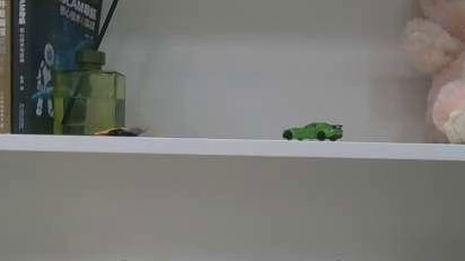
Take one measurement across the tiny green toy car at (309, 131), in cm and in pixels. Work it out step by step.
Actual size: about 7.7 cm
Opposite edges: (284, 131), (342, 131)
Size in pixels = 342 - 284 = 58 px
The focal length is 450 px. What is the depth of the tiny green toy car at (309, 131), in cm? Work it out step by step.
Depth = focal length * actual size / size in pixels = 450 * 7.7 / 58 = 59.7 cm
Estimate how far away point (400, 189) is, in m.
0.744
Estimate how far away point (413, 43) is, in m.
0.624
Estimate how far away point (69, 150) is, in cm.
50.3
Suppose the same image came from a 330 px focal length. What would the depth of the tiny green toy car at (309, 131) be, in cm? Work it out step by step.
Depth = focal length * actual size / size in pixels = 330 * 7.7 / 58 = 43.8 cm
